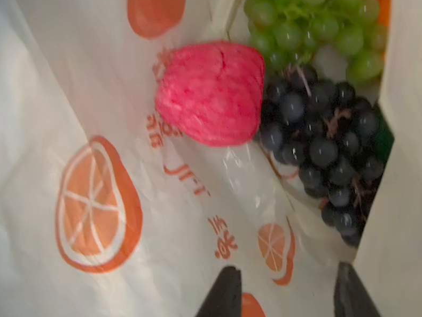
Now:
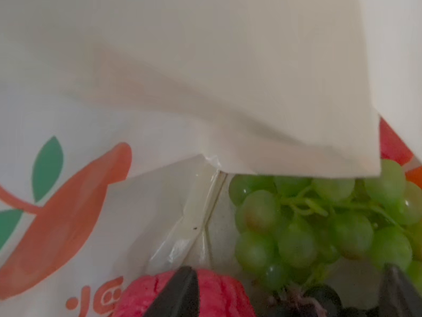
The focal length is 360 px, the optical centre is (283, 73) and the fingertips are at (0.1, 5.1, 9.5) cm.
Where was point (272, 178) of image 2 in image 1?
out of view
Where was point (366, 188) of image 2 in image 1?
out of view
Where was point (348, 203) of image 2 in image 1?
[324, 10]
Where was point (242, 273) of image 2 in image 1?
[257, 51]
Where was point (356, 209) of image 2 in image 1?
[330, 14]
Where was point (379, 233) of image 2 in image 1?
[343, 30]
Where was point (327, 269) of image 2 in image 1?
[310, 53]
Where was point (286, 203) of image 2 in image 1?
[281, 11]
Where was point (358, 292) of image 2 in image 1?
[328, 68]
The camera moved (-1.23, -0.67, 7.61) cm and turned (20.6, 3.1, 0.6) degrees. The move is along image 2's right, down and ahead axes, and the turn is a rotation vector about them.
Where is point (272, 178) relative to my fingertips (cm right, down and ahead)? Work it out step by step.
In image 1: out of view, so can't triangulate
Depth by eye ≈ 17.3 cm
Right of the camera ≈ -0.5 cm
Down from the camera ≈ 4.7 cm
From the fingertips = (right, down, depth) - fingertips = (-0.5, 4.7, 17.3) - (0.1, 5.1, 9.5) = (-0.6, -0.4, 7.8) cm
Is that point where the fingertips would close? no
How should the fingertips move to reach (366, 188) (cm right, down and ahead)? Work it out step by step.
In image 1: out of view, so can't triangulate
Depth by eye ≈ 15.7 cm
Right of the camera ≈ 3.6 cm
Down from the camera ≈ 4.7 cm
From the fingertips = (right, down, depth) - fingertips = (3.6, 4.7, 15.7) - (0.1, 5.1, 9.5) = (3.5, -0.4, 6.2) cm
Is that point where the fingertips would close? no
